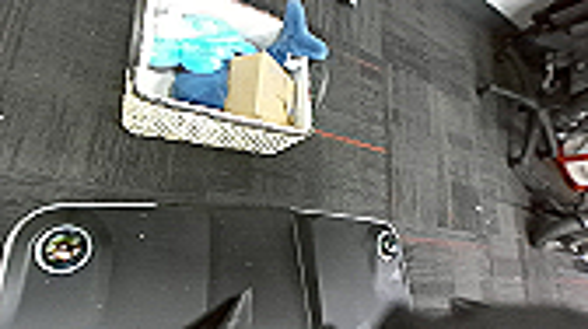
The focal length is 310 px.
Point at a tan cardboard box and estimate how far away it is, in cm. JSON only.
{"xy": [260, 85], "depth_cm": 63.9}
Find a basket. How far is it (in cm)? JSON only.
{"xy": [211, 85], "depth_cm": 64.7}
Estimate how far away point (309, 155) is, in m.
0.944
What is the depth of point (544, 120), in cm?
163.3
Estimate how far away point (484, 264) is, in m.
1.318
